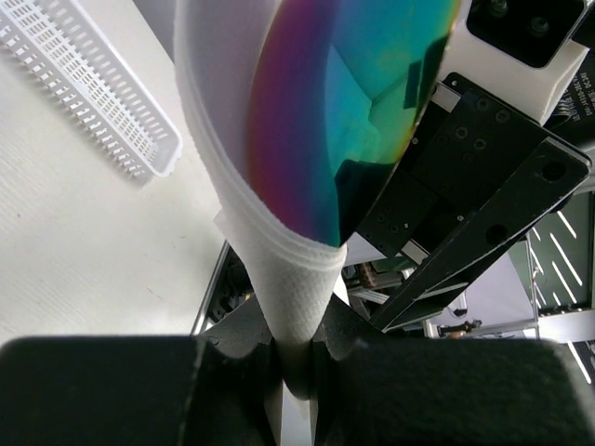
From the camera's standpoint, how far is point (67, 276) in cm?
37.1

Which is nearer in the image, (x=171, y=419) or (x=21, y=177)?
(x=171, y=419)

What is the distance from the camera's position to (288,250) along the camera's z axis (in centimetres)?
7.0

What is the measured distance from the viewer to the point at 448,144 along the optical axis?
0.18m

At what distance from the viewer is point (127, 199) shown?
0.47 metres

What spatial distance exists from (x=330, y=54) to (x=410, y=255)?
17.1 cm

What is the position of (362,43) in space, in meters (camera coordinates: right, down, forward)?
(0.011, -0.032, 0.063)

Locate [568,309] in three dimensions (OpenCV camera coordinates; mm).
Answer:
(2618, 788, 3506)

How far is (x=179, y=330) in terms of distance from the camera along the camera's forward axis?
0.50m

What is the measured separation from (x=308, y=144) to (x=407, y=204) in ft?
0.49

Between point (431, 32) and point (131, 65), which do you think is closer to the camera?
point (431, 32)

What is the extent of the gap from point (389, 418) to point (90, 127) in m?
0.50

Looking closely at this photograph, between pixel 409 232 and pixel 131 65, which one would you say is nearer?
pixel 409 232

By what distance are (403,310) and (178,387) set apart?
0.14 meters

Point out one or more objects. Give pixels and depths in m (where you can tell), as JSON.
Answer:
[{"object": "paper napkin", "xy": [280, 252], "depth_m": 0.069}, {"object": "basket", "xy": [94, 93]}]

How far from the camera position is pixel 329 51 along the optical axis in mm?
62

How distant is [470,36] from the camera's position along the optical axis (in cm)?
17.9

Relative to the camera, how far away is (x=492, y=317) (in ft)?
12.17
